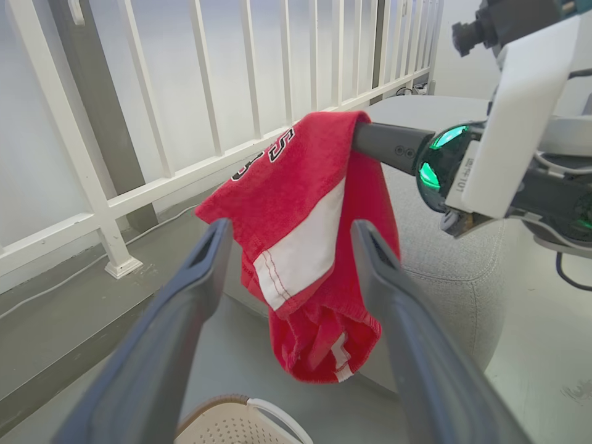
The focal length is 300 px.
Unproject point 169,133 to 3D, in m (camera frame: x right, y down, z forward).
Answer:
(-0.433, -0.304, 1.003)

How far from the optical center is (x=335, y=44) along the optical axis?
1.36m

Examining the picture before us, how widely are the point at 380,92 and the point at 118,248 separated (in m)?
1.81

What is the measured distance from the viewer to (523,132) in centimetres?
11.9

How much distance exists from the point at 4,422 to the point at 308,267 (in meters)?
0.69

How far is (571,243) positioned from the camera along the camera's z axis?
0.14 metres

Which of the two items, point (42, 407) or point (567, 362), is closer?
point (42, 407)

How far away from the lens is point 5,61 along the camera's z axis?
619mm

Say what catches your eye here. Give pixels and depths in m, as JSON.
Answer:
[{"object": "garment", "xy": [300, 246], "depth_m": 0.202}]

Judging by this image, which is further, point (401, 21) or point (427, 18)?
point (427, 18)

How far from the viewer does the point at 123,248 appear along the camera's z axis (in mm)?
744

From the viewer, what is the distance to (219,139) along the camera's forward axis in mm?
894

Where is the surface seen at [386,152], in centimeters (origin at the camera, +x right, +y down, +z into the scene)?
(5.1, -3.9, 17.1)

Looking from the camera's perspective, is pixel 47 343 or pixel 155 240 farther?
pixel 155 240

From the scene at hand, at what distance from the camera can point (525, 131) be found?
0.390 feet

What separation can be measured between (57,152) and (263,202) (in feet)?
2.76

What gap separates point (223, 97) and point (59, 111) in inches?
26.83

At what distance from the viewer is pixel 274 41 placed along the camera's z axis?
113.6 cm
